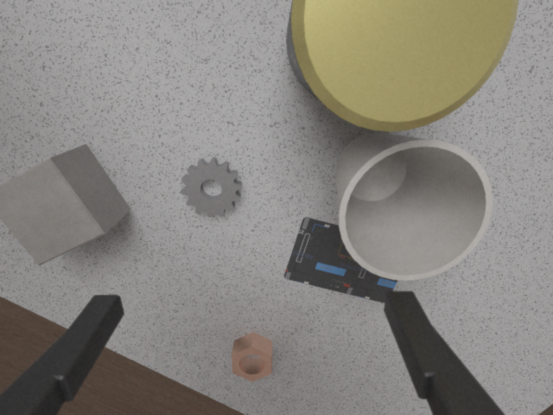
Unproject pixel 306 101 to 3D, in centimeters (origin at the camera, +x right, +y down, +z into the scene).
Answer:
(1.9, -6.8, 23.0)

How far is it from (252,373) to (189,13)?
0.870 feet

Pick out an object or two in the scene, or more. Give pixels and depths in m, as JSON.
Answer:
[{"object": "card", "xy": [332, 264], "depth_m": 0.272}, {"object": "nut", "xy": [249, 364], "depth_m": 0.301}, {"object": "gear", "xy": [215, 175], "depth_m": 0.240}, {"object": "can", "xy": [397, 55], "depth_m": 0.118}, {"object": "cup", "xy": [410, 204], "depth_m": 0.226}, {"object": "block", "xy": [60, 204], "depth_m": 0.211}]

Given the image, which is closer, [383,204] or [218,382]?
[383,204]

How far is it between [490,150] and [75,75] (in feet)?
0.899

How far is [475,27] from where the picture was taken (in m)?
0.115

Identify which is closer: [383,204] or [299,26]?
[299,26]

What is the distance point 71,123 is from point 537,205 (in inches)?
12.82

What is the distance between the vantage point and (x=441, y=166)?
19.3cm

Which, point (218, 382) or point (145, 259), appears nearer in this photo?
point (145, 259)

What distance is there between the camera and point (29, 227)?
21.7 cm

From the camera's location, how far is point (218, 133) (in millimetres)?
238

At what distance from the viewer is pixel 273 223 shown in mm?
261

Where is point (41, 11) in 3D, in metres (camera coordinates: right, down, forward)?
(-0.140, -0.116, 0.212)

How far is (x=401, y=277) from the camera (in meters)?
0.181

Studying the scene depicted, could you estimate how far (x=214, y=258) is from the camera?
0.272 metres

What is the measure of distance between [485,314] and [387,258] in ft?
0.515

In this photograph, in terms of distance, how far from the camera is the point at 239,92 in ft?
0.748
